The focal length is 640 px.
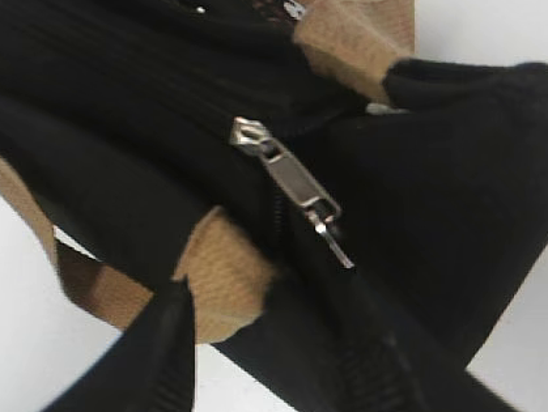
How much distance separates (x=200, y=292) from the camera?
165mm

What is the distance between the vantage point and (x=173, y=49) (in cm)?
16.5

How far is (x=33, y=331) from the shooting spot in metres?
0.373

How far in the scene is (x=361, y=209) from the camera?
167mm

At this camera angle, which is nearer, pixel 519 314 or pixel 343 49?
pixel 343 49

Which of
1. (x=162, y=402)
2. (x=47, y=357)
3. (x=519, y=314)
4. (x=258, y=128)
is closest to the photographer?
(x=162, y=402)

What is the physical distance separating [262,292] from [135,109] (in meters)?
0.058

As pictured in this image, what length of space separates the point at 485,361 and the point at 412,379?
0.777ft

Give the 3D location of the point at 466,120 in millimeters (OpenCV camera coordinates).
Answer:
(45, -20, 149)

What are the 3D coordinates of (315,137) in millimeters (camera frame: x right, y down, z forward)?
(10, -16, 154)

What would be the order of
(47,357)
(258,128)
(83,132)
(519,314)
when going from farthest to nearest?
1. (47,357)
2. (519,314)
3. (83,132)
4. (258,128)

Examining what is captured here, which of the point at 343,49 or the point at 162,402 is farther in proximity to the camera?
the point at 343,49

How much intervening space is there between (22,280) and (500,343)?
265mm

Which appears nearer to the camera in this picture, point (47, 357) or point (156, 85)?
point (156, 85)

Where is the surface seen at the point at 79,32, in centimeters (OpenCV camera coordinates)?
(-5.2, -4.6, 17.0)

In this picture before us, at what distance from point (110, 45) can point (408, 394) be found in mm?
123

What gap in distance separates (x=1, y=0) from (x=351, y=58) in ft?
0.330

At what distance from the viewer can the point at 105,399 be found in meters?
0.079

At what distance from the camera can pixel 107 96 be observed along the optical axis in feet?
0.557

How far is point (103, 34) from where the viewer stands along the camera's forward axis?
0.552 feet

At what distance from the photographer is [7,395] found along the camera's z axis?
37.2 centimetres

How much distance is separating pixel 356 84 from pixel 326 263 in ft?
0.143

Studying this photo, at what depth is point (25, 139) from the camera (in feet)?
0.615
